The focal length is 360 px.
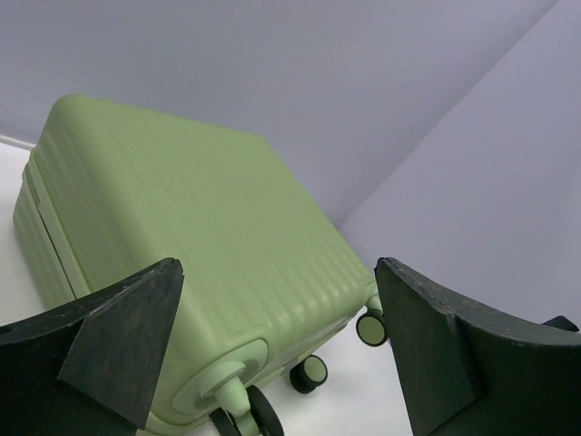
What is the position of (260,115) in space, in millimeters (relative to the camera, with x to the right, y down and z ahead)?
(-74, -242, 800)

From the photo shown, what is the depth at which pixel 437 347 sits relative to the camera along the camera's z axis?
0.089m

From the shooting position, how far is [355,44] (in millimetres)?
751

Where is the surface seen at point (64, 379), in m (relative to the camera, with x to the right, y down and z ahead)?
(-0.048, 0.033, 0.074)

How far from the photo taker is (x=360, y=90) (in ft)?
2.774

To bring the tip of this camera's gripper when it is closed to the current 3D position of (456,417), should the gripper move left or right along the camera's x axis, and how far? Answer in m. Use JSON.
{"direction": "right", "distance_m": 0.043}

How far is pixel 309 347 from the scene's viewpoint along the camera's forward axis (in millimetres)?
496

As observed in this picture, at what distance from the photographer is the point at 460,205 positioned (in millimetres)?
936

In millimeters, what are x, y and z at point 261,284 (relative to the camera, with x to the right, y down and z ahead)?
(-34, 67, 387)

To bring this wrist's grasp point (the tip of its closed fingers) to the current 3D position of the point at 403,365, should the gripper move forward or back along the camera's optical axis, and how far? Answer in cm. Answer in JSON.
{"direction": "back", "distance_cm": 3.2}

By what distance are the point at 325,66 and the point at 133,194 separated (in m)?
0.560

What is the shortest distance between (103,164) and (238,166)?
8.07 inches

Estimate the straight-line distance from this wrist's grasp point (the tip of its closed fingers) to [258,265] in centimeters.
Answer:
26.1

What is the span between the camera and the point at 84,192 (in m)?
0.378

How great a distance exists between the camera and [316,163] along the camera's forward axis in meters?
0.977

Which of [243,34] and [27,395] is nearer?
[27,395]

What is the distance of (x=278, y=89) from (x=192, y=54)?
7.66 inches

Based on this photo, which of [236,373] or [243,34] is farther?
[243,34]

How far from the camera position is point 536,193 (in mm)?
807

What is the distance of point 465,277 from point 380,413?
15.64 inches

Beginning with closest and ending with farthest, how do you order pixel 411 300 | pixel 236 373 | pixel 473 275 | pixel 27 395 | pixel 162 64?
pixel 27 395, pixel 411 300, pixel 236 373, pixel 162 64, pixel 473 275

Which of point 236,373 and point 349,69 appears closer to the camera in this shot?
point 236,373

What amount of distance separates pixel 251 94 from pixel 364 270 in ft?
1.461

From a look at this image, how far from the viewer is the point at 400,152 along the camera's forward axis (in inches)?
41.73

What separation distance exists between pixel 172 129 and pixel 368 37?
0.492m

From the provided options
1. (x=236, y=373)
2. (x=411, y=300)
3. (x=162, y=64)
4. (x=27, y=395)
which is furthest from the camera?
(x=162, y=64)

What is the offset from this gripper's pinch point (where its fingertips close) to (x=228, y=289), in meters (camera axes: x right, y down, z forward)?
(-0.058, 0.049, 0.202)
